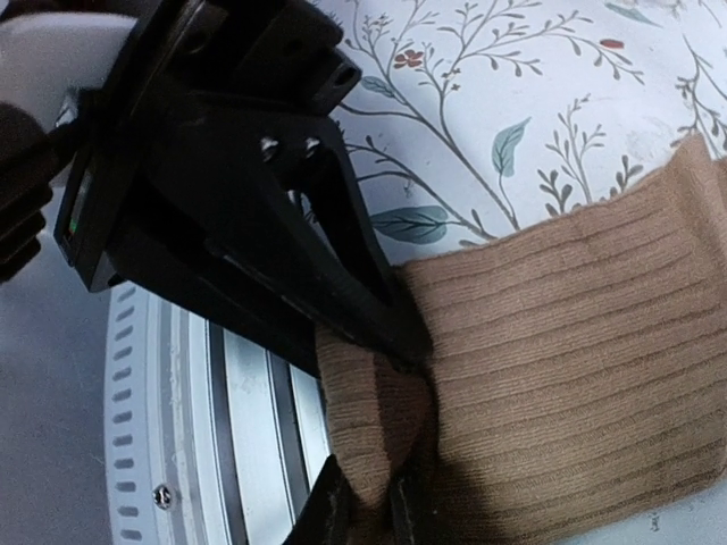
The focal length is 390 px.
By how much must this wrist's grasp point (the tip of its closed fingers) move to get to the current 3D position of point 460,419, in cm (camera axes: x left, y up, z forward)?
(-2.4, 1.3, 0.1)

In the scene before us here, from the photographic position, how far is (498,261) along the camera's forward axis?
10.7cm

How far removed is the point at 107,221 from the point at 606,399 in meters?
0.132

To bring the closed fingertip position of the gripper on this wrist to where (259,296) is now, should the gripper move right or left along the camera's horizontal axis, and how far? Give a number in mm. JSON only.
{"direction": "left", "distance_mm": 27}

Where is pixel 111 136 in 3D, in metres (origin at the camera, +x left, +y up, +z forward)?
(0.058, 0.030, 0.072)

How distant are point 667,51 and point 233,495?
247mm

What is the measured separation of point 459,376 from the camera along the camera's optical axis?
0.099 metres

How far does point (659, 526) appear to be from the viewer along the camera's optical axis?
0.064 metres

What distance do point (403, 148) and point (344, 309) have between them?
84mm

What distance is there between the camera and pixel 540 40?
141 mm

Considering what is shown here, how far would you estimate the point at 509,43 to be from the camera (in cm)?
14.6

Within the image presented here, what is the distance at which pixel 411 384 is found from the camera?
0.095 m

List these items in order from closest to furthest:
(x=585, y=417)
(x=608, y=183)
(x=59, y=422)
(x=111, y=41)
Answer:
(x=111, y=41) < (x=585, y=417) < (x=608, y=183) < (x=59, y=422)

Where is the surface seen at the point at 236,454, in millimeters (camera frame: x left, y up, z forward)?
(45, -65, 121)

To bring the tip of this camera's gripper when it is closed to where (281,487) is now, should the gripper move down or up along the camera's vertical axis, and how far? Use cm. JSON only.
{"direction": "down", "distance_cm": 1.8}

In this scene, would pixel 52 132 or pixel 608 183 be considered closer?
pixel 52 132

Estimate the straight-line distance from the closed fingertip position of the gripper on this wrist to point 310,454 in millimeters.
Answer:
26

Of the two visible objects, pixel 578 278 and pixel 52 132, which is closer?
pixel 52 132

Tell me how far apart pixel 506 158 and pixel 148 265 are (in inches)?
4.55

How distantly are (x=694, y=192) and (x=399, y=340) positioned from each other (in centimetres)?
9.9

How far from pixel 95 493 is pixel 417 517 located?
0.577ft

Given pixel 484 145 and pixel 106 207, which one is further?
pixel 484 145

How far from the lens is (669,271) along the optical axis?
0.278ft

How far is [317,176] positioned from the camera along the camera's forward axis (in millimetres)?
114

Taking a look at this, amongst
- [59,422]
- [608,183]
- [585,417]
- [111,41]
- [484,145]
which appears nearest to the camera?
[111,41]

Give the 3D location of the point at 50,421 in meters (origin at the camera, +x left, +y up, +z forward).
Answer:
(0.201, -0.097, 0.177)

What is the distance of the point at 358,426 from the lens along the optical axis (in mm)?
79
